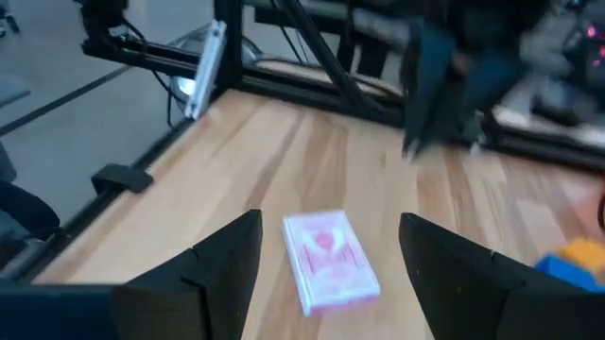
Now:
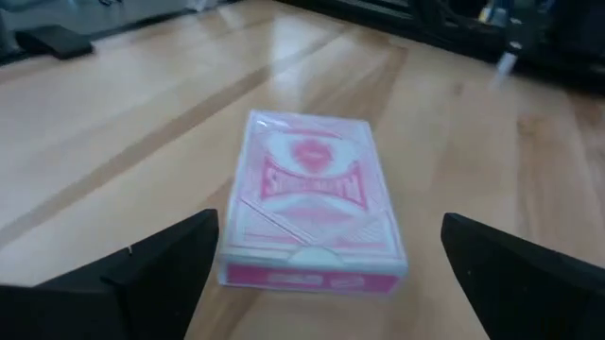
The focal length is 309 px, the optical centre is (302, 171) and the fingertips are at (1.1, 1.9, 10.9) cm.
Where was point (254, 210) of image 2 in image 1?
[312, 280]
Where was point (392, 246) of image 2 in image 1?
[372, 281]
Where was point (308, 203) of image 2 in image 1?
[332, 269]
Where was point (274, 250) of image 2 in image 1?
[327, 298]
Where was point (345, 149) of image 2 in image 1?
[338, 232]
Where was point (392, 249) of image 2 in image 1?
[373, 282]
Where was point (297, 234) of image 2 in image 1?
[333, 287]
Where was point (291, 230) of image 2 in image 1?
[330, 286]
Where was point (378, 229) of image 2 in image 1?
[365, 274]
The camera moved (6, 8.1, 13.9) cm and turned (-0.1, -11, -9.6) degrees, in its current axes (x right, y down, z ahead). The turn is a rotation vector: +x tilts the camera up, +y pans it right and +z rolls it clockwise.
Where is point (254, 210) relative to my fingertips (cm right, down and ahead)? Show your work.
Same point in image 1: (312, 280)
Lens distortion: small
Corrected for the turn = (312, 280) rotated by (0.1, 11, 9.6) degrees = (353, 287)
Shift in x = 353 - 254 = 99 px
Pixels from centre = 353 - 302 = 51 px
Depth = (focal length · move right - pixels from centre · move ahead) / shift = (309 · 6 - 51 · 13.9) / 99 = (1854 - 708.9) / 99 = 1145.1 / 99 = 11.6 cm
Right of the camera = (x - centre x) · depth / focal length = (254 - 302) · 11.6 / 309 = -1.8 cm
Down from the camera = (y - centre y) · depth / focal length = (210 - 171) · 11.6 / 309 = 1.5 cm
From the fingertips = (right, down, depth) - fingertips = (-1.8, 1.5, 11.6) - (1.1, 1.9, 10.9) = (-2.9, -0.4, 0.7) cm
Would closing now pinch that exact spot? maybe
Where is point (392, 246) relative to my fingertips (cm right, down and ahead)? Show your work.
Same point in image 1: (372, 281)
Lens distortion: small
Corrected for the turn = (372, 281) rotated by (0.1, 11, 9.6) degrees = (417, 303)
Shift in y = 303 - 246 = 57 px
Pixels from centre = 303 - 171 = 132 px
Depth = (focal length · move down - pixels from centre · move ahead) / shift = (309 · 8.1 - 132 · 13.9) / 57 = (2502.9 - 1834.8) / 57 = 668.1 / 57 = 11.7 cm
Right of the camera = (x - centre x) · depth / focal length = (392 - 302) · 11.7 / 309 = 3.4 cm
Down from the camera = (y - centre y) · depth / focal length = (246 - 171) · 11.7 / 309 = 2.8 cm
From the fingertips = (right, down, depth) - fingertips = (3.4, 2.8, 11.7) - (1.1, 1.9, 10.9) = (2.3, 0.9, 0.8) cm
Would closing now pinch that exact spot? maybe
